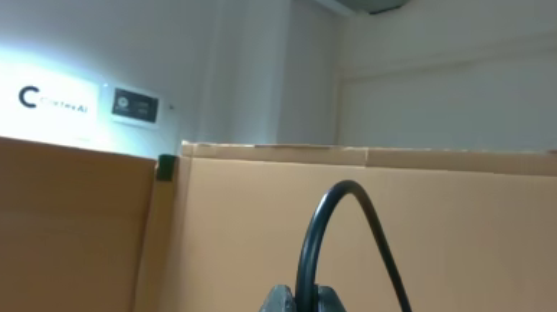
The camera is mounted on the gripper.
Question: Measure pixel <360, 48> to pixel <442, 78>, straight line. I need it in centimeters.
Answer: About 54.4 centimeters

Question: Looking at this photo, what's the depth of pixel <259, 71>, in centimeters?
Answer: About 263.6 centimeters

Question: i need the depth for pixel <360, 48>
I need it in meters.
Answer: About 2.616 meters

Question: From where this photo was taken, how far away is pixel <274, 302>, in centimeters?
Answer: About 8.4 centimeters

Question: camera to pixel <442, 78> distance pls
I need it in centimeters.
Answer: About 226.7 centimeters

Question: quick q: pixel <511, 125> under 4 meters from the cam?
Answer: Yes

